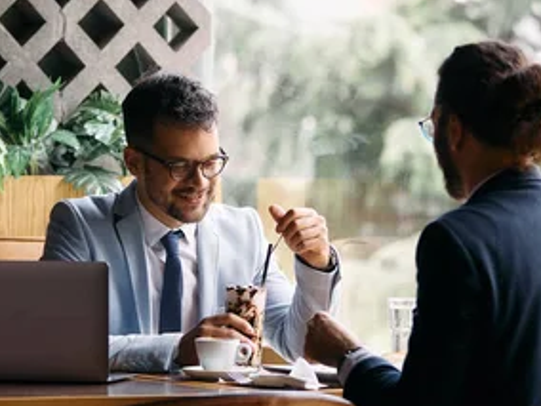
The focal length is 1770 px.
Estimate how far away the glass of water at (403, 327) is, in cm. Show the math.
Edges: (401, 297), (401, 356)
Actual span ≈ 12.0 cm
Apparent span = 356 - 297 = 59 px
Distance from the camera = focal length * actual span / apparent span = 1770 * 12.0 / 59 = 360.0 cm
